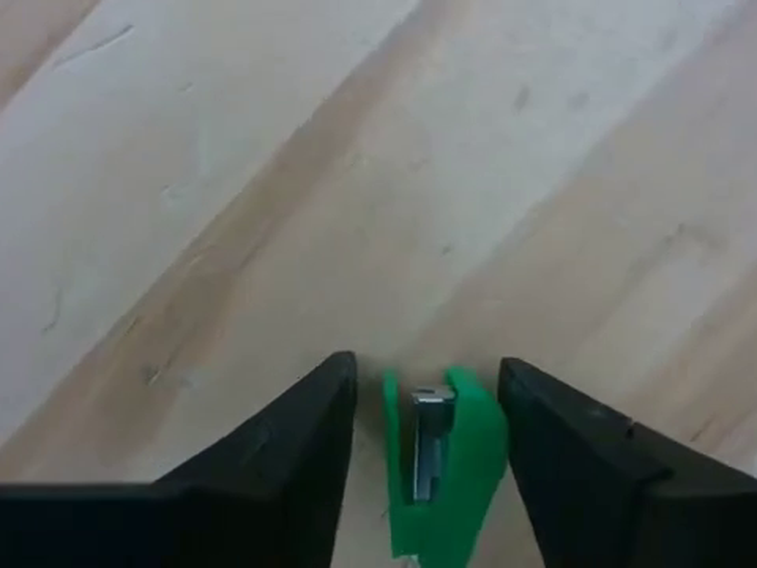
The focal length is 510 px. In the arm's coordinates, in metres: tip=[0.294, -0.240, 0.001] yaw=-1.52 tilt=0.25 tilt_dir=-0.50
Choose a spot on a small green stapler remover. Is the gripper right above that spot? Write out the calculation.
Small green stapler remover: pixel (434, 464)
Spot straight below the gripper: (426, 377)
Error right in the image ~ -0.003 m
Error up in the image ~ -0.011 m
Image right, in the arm's axes = (cos(yaw), sin(yaw)) = (cos(-1.52), sin(-1.52)) = (0.051, -0.999)
Image up, in the arm's axes = (-sin(yaw), cos(yaw)) = (0.999, 0.051)
Move = error right * image right + error up * image up = -0.003 * (0.051, -0.999) + (-0.011) * (0.999, 0.051) = (-0.011, 0.002) m
Target = tip + move = (0.294, -0.240) + (-0.011, 0.002) = (0.283, -0.238) m
Distance to move = sqrt((-0.011)**2 + 0.002**2) = 0.011 m
Lined up (within 0.02 m)? 0.011 < 0.02, so yes
